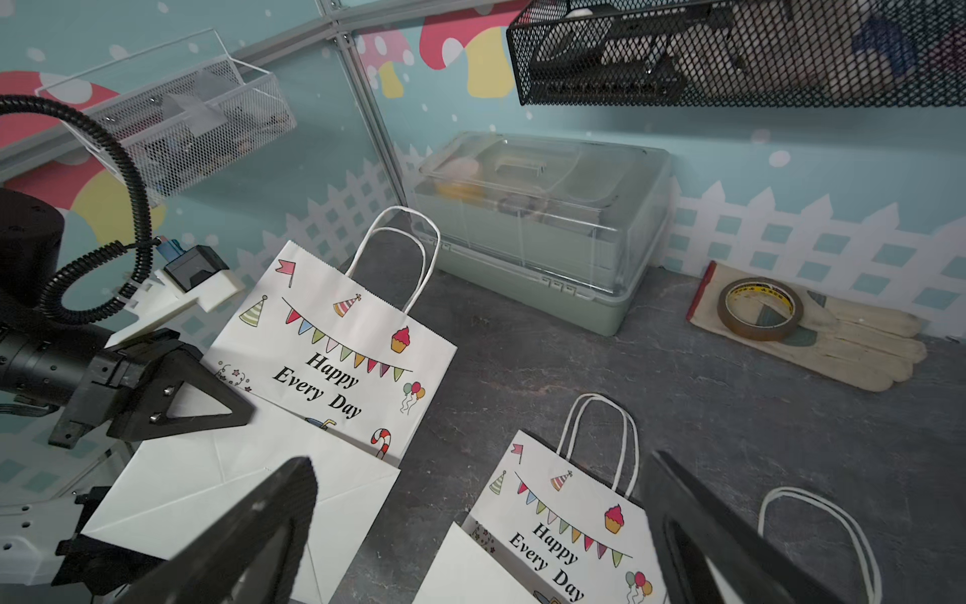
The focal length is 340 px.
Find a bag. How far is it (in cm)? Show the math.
Location: (317, 347)
Endpoints: (268, 270), (449, 361)
Size in the image = √((449 - 268)² + (361 - 270)²) = 203 px
Real size ≈ 19.3 cm
Depth = focal length · real size / size in the image = 340 · 19.3 / 203 = 32.3 cm
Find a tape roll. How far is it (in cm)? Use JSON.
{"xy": [756, 284], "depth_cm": 53.2}
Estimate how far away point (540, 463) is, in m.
0.446
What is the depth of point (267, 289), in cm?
31.2
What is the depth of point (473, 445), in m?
0.488
